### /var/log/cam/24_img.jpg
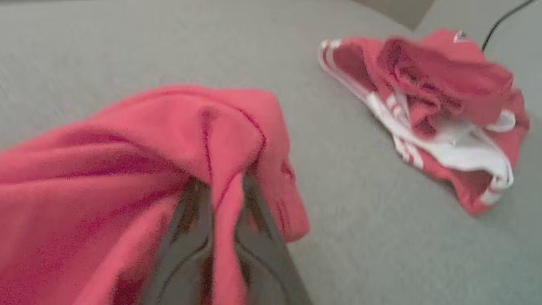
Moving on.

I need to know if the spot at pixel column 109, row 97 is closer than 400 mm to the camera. Yes.
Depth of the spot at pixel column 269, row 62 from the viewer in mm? 325
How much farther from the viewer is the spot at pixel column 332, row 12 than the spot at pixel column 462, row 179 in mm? 235
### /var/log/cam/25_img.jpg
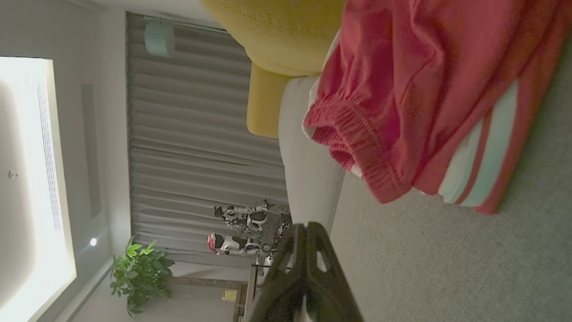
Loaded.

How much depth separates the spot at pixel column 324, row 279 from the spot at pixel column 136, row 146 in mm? 3891
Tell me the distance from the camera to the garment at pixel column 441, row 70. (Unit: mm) 157
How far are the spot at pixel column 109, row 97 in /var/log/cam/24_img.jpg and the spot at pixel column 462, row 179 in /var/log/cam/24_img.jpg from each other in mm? 244
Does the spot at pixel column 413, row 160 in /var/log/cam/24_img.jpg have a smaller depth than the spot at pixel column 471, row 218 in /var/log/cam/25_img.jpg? No.
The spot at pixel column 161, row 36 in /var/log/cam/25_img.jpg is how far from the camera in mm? 3166
